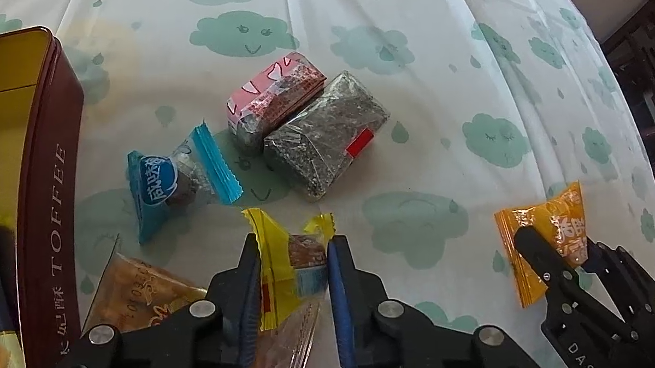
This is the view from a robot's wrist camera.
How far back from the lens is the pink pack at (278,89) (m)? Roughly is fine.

About 0.15 m.

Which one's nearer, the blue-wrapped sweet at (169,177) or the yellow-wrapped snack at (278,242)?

The yellow-wrapped snack.

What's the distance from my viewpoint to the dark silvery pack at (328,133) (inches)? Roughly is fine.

About 6 in.

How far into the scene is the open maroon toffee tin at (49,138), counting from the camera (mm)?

About 118 mm.

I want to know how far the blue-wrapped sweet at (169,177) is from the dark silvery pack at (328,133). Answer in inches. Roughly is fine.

About 3 in.

